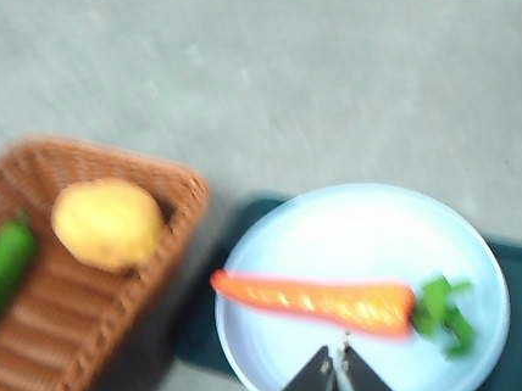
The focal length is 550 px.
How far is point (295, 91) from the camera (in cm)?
58.9
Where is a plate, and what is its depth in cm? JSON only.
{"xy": [345, 232], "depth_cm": 44.5}
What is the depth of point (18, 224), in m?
0.452
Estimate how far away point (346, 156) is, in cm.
51.7
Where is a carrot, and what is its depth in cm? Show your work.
Location: (372, 307)
Opposite edges: (227, 298), (412, 311)
Size in the image = √((412 − 227)² + (311 − 298)²) = 185 px
True size ≈ 12.9 cm
Distance = focal length × true size ÷ size in the image = 550 × 12.9 ÷ 185 = 38.4 cm
